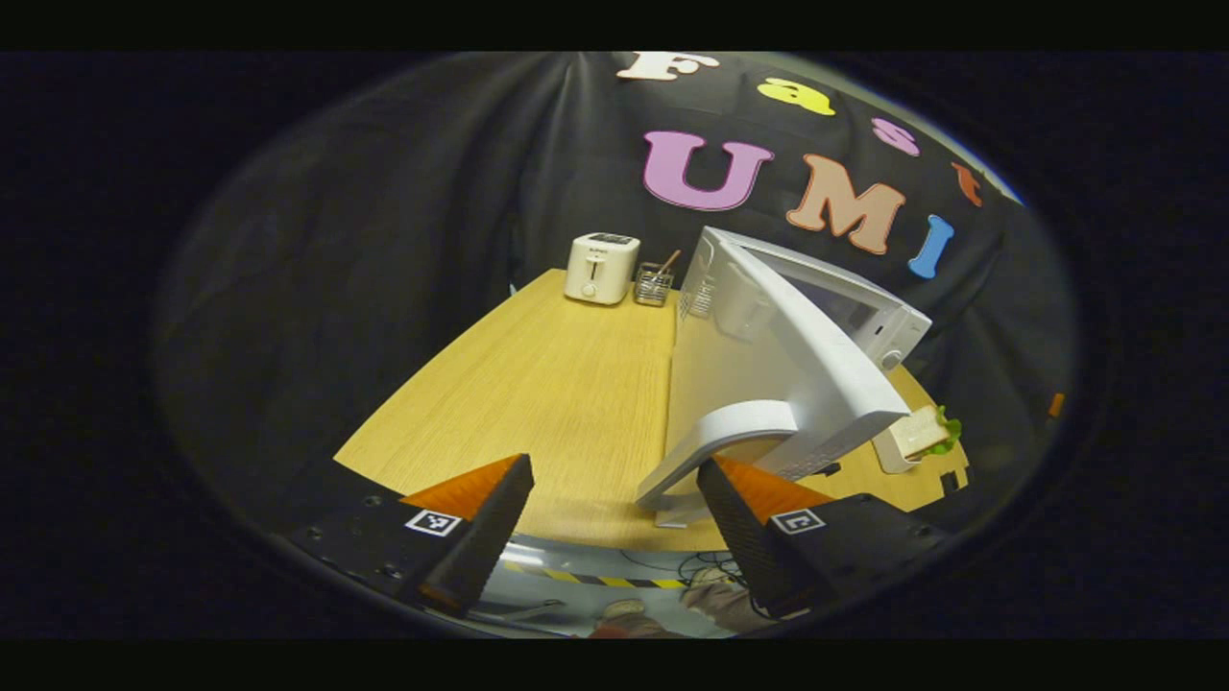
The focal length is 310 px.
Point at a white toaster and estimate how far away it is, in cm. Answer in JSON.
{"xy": [603, 252], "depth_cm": 55.2}
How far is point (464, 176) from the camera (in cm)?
47.9
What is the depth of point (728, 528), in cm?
9.3
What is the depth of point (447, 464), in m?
0.261
